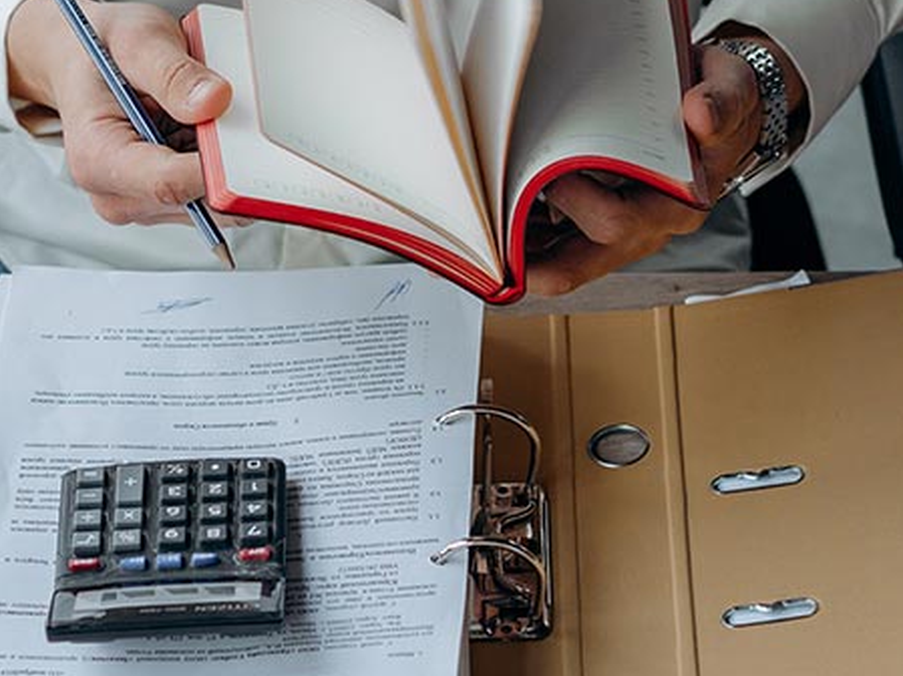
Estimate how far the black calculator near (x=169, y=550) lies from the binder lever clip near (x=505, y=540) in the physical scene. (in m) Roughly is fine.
Somewhere around 0.13 metres.

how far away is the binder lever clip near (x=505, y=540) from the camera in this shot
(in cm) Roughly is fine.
Estimated at 104 centimetres.

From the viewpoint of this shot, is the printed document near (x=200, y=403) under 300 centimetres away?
yes

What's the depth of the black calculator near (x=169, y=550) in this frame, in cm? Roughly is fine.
Somewhere near 103 centimetres.

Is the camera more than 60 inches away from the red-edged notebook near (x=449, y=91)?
no

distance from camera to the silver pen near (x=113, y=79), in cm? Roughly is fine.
It's about 113 centimetres away.

